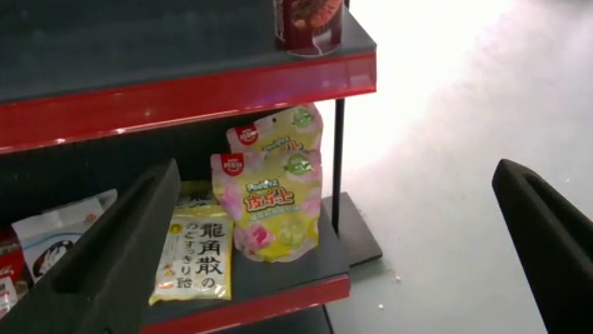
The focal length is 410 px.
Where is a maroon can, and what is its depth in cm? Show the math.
Location: (313, 33)
Endpoints: (275, 9), (342, 9)
Apparent span = 342 - 275 = 67 px
Real span: about 5.9 cm
Depth = focal length * real span / apparent span = 410 * 5.9 / 67 = 36.1 cm
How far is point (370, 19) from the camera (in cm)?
246.3
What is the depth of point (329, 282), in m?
0.712
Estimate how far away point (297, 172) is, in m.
0.632
